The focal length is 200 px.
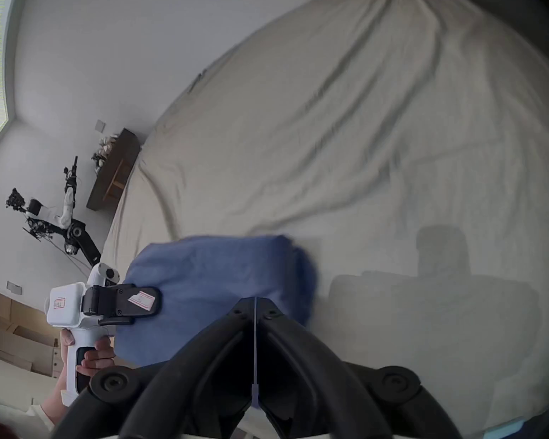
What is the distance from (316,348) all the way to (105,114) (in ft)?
7.294

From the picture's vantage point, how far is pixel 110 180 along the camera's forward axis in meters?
1.313

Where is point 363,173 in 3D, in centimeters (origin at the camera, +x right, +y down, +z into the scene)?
(10.1, -5.1, 21.1)

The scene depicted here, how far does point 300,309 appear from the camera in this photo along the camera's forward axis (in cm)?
19.4

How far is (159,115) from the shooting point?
1.395 meters

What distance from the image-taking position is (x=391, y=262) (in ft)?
0.539

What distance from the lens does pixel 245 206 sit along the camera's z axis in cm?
30.7

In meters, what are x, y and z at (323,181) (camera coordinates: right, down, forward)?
(0.060, -0.045, 0.239)

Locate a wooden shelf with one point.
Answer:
(115, 170)

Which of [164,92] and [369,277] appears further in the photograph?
[164,92]

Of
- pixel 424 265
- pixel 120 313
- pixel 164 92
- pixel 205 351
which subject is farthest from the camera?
pixel 164 92

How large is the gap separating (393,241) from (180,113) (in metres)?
1.102

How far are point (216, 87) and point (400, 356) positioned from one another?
0.942 metres

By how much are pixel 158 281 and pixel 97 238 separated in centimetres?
245.0

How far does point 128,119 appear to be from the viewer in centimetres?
137.5

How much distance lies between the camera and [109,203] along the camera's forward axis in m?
1.525

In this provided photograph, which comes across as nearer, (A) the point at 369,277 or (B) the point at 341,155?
(A) the point at 369,277

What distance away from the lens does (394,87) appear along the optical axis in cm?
21.7
